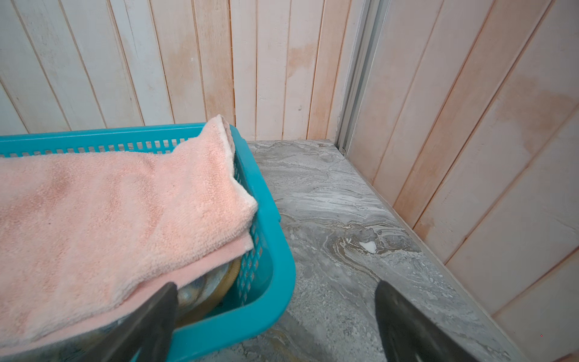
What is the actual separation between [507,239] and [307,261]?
0.766 ft

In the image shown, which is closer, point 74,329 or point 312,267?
point 74,329

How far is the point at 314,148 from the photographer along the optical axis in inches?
19.07

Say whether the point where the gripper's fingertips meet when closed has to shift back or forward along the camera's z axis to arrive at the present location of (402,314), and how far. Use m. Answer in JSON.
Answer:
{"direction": "back", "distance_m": 0.020}

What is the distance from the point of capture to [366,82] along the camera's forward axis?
1.491 feet

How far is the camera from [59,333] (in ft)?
0.404

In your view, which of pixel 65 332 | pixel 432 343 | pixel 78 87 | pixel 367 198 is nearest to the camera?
pixel 432 343

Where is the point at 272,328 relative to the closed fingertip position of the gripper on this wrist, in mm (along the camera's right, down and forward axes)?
(-2, 82, 94)

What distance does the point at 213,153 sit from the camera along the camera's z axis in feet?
0.732

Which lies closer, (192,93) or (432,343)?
(432,343)

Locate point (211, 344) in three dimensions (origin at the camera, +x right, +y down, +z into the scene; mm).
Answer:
(-30, 73, 94)

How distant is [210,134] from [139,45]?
0.296 meters

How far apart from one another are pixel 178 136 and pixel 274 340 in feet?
0.843

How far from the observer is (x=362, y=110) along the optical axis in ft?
1.560

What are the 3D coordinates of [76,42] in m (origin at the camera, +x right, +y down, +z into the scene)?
(-0.360, -0.229, 0.366)

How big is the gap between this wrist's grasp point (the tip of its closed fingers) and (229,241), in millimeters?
69

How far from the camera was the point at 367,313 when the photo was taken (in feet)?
0.668

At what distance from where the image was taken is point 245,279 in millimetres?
172

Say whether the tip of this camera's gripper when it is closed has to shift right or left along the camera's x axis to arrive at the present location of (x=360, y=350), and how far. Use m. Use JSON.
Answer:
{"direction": "right", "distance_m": 0.077}

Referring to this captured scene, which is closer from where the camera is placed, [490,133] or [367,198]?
[490,133]

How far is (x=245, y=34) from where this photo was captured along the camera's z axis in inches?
15.98

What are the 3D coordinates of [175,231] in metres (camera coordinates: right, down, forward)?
(-0.081, 0.041, 0.163)

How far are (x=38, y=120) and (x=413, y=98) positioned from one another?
72.4 cm

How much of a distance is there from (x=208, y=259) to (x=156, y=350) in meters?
0.069

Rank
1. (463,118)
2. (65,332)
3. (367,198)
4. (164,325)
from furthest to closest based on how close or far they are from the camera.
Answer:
(367,198), (463,118), (65,332), (164,325)

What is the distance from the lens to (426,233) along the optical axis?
1.113 ft

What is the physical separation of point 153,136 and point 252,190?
0.615 feet
